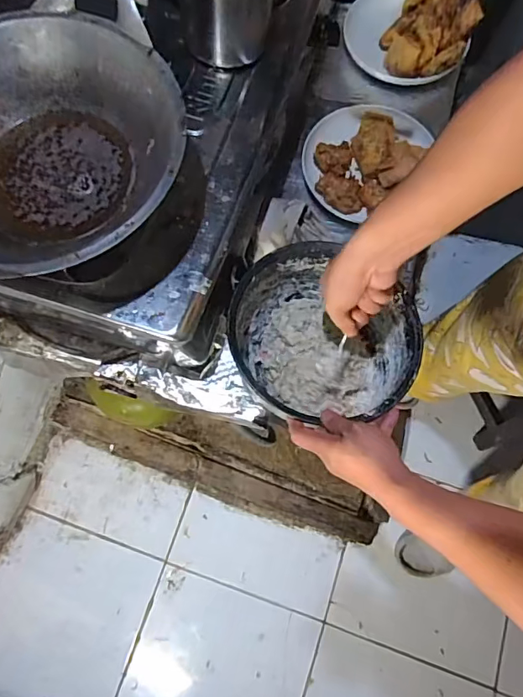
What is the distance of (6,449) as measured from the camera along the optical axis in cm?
111.7

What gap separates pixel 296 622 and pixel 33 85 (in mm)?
1191

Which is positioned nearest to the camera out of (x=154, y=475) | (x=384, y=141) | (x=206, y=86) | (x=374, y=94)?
(x=206, y=86)

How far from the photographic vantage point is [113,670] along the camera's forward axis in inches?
44.57

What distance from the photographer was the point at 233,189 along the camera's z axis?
60.7 cm

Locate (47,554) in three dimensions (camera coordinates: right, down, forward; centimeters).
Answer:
(-53.7, 51.8, 121.7)

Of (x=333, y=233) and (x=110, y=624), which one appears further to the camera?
(x=110, y=624)

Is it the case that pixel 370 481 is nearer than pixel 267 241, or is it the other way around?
pixel 370 481

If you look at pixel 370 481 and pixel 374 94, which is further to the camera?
pixel 374 94

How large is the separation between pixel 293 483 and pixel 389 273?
83.8cm

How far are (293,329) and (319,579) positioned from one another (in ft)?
2.630

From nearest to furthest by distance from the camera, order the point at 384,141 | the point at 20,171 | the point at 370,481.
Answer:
the point at 370,481 < the point at 20,171 < the point at 384,141

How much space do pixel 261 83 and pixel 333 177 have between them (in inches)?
7.06

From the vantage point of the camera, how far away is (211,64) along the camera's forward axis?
65.5cm

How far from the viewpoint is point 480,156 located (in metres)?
0.373

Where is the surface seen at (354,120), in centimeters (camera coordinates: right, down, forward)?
(15.5, -38.0, 80.2)

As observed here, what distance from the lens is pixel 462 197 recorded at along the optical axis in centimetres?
40.9

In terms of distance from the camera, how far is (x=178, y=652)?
1163mm

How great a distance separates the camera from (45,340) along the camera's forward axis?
700 millimetres

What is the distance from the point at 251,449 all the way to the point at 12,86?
0.945 m

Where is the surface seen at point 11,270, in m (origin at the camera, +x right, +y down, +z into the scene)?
(-0.231, -0.072, 0.444)

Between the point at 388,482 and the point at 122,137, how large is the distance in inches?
18.79

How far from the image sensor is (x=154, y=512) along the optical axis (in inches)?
48.26
